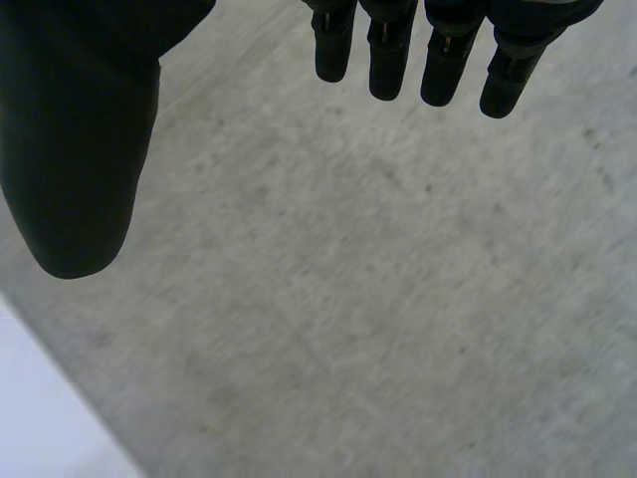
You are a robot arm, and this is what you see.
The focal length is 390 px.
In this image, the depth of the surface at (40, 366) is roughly 55.1 centimeters.
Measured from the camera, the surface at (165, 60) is 62.6 centimeters away.
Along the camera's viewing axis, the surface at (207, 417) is 57.3 centimeters out.
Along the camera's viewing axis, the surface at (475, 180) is 60.1 centimeters out.
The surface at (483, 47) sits 62.2 centimeters from the camera.
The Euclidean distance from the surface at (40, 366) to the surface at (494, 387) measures 65.3 centimeters.
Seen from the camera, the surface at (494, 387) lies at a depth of 57.1 centimeters.
